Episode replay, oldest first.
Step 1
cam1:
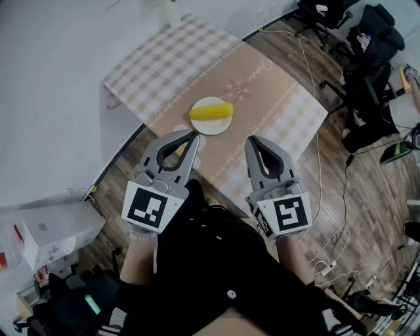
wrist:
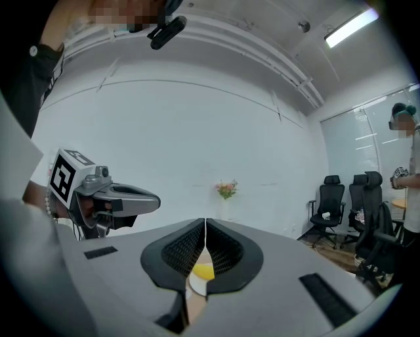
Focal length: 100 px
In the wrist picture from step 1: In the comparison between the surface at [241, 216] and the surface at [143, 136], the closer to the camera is the surface at [143, 136].
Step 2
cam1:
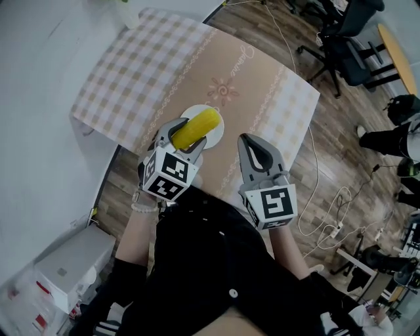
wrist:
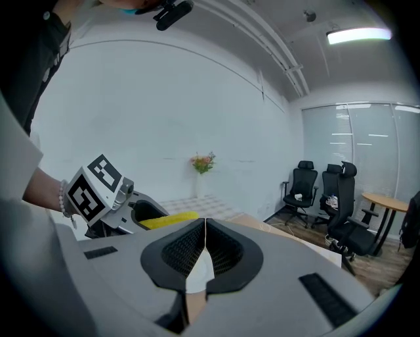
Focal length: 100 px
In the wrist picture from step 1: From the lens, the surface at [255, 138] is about 103.2 cm away.
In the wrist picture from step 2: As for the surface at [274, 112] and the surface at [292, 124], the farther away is the surface at [292, 124].
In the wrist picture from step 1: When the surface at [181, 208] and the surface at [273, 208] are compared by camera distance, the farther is the surface at [273, 208].
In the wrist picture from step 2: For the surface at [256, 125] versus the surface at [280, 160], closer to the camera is the surface at [256, 125].
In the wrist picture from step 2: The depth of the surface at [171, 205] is 62.5 cm.
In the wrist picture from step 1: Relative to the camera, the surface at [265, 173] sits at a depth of 101.3 cm.
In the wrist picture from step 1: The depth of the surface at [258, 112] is 110.8 cm.
